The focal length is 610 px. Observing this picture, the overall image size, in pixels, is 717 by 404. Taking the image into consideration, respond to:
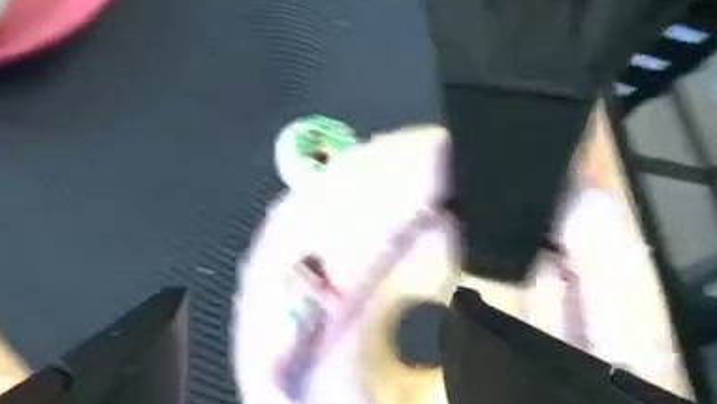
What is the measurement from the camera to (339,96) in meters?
0.374

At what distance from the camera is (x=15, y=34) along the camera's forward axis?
288mm

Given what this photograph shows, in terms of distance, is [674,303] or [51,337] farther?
[674,303]

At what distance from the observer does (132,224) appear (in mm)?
277

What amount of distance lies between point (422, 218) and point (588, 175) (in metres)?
0.362

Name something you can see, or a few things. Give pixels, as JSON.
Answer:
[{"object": "donut", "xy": [350, 350]}]

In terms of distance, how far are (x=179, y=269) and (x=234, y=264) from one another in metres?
0.027

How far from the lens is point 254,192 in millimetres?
316

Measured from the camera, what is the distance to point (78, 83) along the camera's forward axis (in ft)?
0.975

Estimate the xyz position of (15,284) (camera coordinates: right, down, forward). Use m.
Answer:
(-0.145, 0.035, 0.240)

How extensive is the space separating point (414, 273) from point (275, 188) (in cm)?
20.4

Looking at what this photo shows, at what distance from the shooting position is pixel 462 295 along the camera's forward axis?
10.7cm

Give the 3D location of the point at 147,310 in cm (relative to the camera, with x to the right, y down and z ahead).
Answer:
(-3.2, 1.7, 8.9)

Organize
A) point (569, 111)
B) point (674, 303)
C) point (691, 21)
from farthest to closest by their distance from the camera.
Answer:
point (691, 21)
point (674, 303)
point (569, 111)

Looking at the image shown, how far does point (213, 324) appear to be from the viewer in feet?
0.896

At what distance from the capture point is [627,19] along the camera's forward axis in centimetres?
11.5

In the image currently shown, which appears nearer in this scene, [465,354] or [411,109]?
[465,354]
